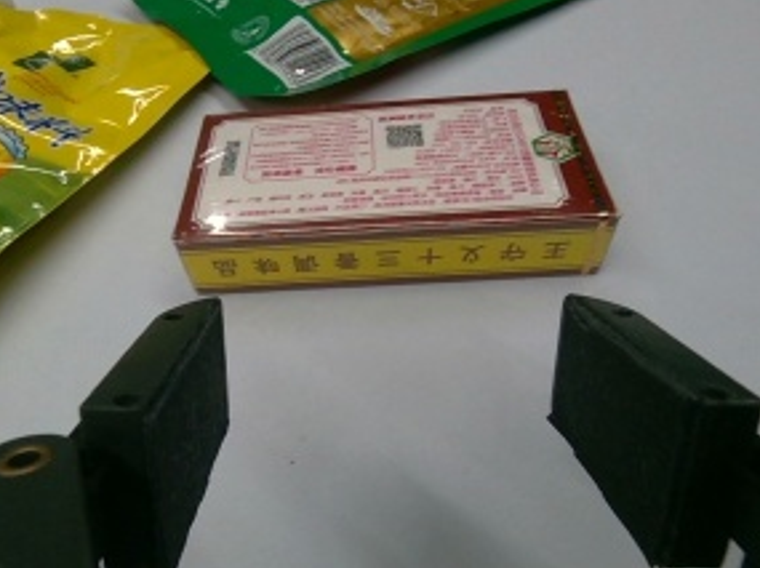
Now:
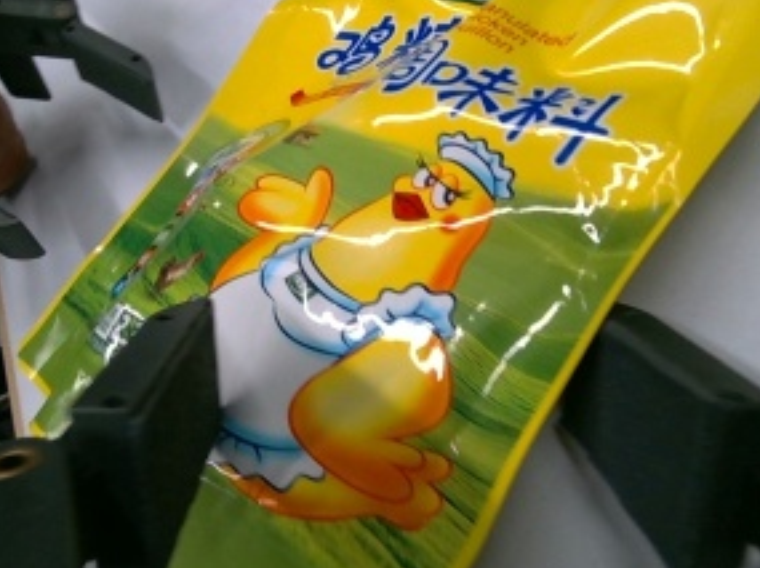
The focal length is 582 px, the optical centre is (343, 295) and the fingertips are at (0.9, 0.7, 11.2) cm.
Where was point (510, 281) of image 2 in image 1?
[16, 192]
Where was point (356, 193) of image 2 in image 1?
out of view
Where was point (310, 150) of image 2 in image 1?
out of view
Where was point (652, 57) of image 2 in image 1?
[109, 118]
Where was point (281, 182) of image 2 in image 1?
out of view
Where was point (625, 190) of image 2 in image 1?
[83, 164]
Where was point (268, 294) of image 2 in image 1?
out of view
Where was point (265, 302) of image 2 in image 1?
out of view
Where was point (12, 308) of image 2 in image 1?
out of view
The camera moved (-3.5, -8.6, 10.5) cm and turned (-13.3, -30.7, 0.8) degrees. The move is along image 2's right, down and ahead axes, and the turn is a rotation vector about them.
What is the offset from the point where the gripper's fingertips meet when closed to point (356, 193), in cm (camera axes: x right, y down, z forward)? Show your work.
Match in image 1: out of view, so can't triangulate
Estimated depth ≈ 13.4 cm
Right of the camera = (x - centre x) · depth / focal length = (356 - 343) · 13.4 / 582 = 0.3 cm
Down from the camera = (y - centre y) · depth / focal length = (193 - 295) · 13.4 / 582 = -2.3 cm
From the fingertips = (right, down, depth) - fingertips = (0.3, -2.3, 13.4) - (0.9, 0.7, 11.2) = (-0.6, -3.0, 2.2) cm
Between the fingers? no
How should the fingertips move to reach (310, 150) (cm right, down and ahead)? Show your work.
Match in image 1: out of view, so can't triangulate
Estimated depth ≈ 14.5 cm
Right of the camera = (x - centre x) · depth / focal length = (310 - 343) · 14.5 / 582 = -0.8 cm
Down from the camera = (y - centre y) · depth / focal length = (150 - 295) · 14.5 / 582 = -3.6 cm
From the fingertips = (right, down, depth) - fingertips = (-0.8, -3.6, 14.5) - (0.9, 0.7, 11.2) = (-1.7, -4.3, 3.3) cm
Between the fingers? no
